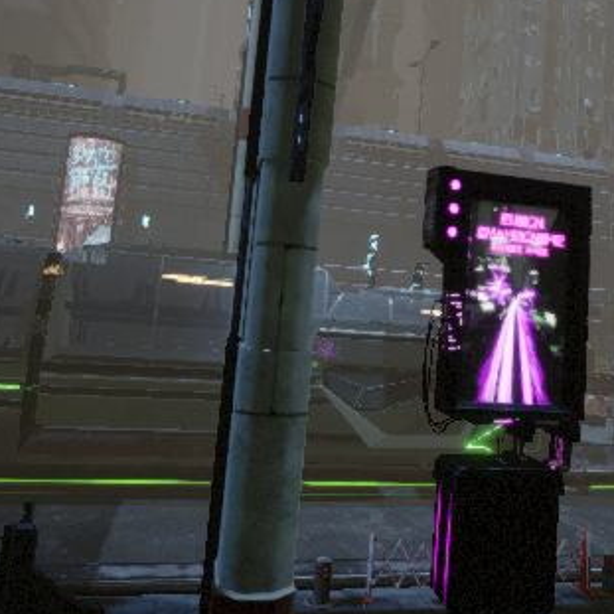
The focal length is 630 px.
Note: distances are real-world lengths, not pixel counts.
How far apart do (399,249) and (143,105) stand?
15964 mm

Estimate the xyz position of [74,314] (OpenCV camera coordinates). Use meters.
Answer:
(-5.87, 0.07, 16.99)

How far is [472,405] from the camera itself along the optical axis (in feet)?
26.9

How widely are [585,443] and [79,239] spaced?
25.3 meters

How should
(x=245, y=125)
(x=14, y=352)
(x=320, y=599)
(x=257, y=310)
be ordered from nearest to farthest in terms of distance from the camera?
(x=257, y=310) < (x=320, y=599) < (x=14, y=352) < (x=245, y=125)

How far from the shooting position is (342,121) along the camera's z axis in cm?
5428

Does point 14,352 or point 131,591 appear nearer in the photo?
point 131,591

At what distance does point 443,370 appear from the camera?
8.36m

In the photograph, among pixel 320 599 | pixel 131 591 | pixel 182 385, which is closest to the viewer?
pixel 320 599

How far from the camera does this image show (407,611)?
30.7ft

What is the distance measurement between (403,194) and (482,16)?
3719 cm

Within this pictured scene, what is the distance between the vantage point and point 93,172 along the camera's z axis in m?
32.7

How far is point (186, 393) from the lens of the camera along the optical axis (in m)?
16.5

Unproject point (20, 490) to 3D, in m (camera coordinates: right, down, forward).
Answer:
(-6.85, 4.30, 16.88)

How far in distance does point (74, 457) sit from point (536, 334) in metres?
13.3

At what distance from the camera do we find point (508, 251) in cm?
828

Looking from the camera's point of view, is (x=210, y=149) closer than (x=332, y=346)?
No

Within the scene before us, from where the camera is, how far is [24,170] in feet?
106

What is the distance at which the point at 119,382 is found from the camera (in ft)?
53.4

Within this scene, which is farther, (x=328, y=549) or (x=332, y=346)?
(x=332, y=346)

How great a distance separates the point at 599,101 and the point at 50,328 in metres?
50.6

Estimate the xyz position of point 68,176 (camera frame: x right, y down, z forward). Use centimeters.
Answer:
(-1197, -681, 3275)

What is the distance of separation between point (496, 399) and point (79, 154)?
29388 millimetres
